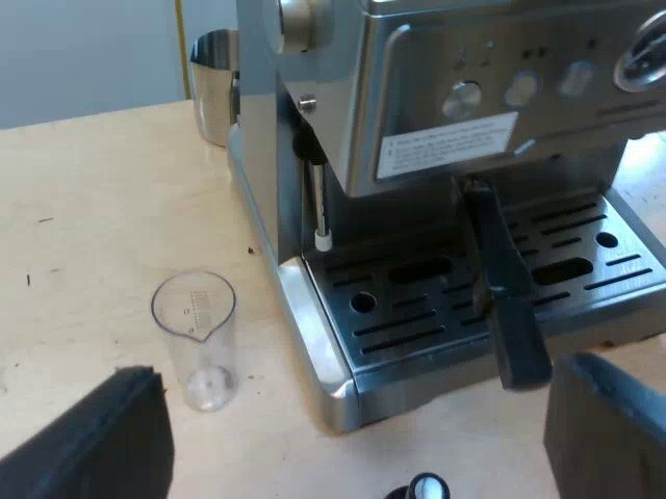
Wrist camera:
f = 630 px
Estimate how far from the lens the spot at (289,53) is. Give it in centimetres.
31.5 cm.

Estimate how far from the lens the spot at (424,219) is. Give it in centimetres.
51.7 cm.

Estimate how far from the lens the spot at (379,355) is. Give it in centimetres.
44.7 cm.

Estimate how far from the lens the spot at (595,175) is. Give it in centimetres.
55.9 cm.

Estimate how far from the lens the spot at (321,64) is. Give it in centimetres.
30.2 cm.

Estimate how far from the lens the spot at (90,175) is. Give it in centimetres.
61.7 cm.

